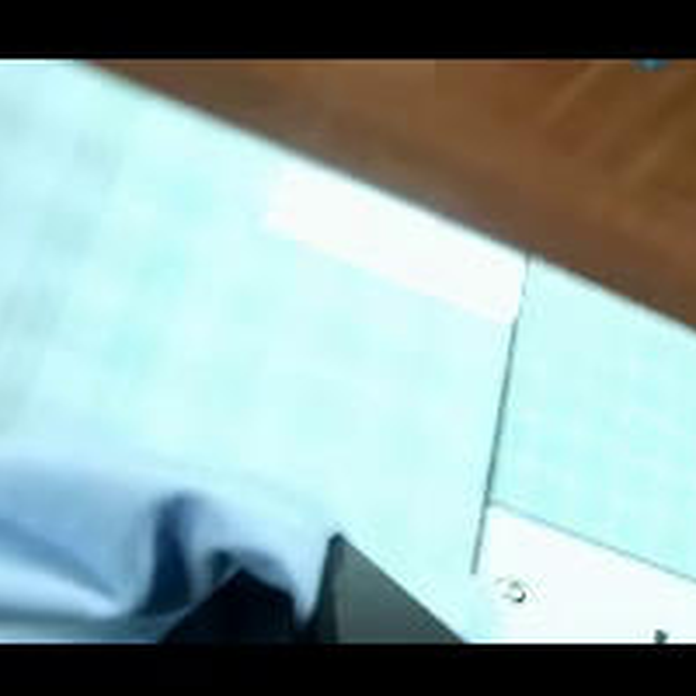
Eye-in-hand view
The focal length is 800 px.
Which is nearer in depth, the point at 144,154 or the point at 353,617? The point at 353,617
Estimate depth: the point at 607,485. 29.8 inches
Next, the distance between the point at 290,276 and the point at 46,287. 8.1 inches
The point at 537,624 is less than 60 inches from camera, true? Yep
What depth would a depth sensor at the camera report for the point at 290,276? 27.6 inches
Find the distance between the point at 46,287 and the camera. 24.1 inches
